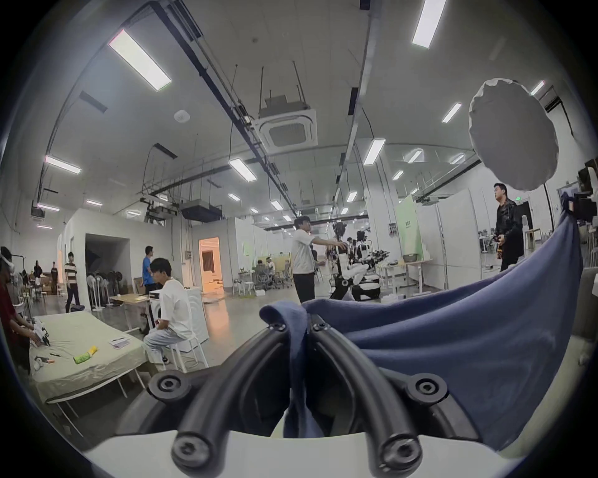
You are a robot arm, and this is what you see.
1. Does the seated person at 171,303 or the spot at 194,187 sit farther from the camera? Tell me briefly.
The spot at 194,187 is the farther one.
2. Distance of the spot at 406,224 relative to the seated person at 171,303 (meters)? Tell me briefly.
Somewhere around 4.52 meters.
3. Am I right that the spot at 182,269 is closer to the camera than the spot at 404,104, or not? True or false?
false
